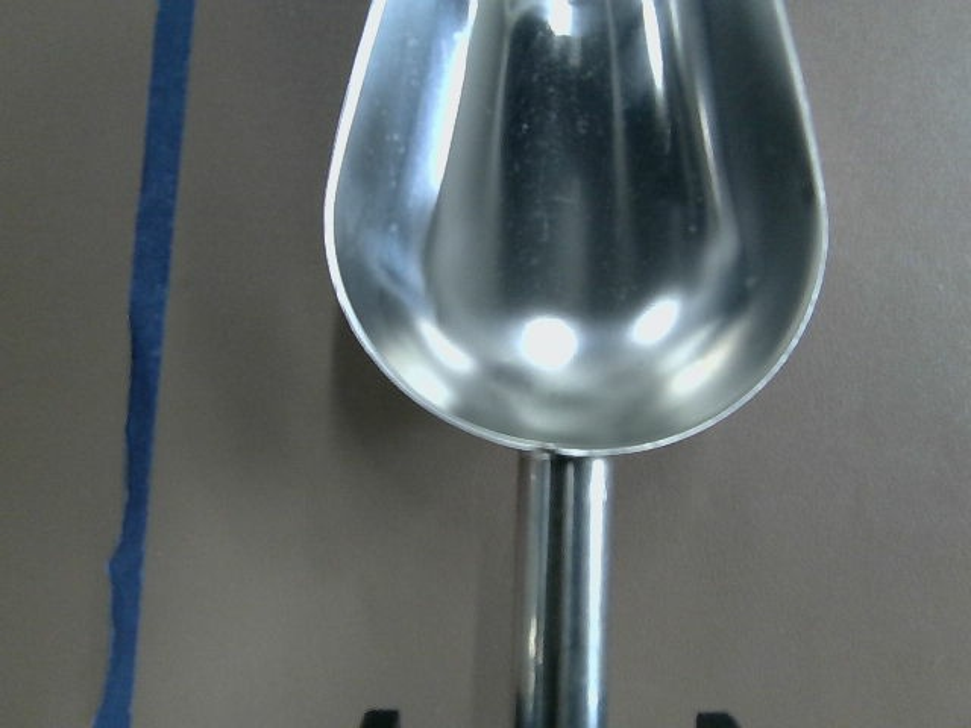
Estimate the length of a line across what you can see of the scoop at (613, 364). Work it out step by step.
Real size: about 8.3 cm
Endpoints: (378, 364), (782, 364)
Size in the image = 782 - 378 = 404 px
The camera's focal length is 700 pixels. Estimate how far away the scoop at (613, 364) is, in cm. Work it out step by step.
Distance from the camera = focal length * real size / size in the image = 700 * 8.3 / 404 = 14.4 cm
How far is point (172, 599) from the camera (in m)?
0.18
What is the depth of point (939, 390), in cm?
18.1
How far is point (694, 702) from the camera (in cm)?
18.3
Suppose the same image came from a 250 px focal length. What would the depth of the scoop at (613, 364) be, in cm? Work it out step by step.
Distance from the camera = focal length * real size / size in the image = 250 * 8.3 / 404 = 5.1 cm
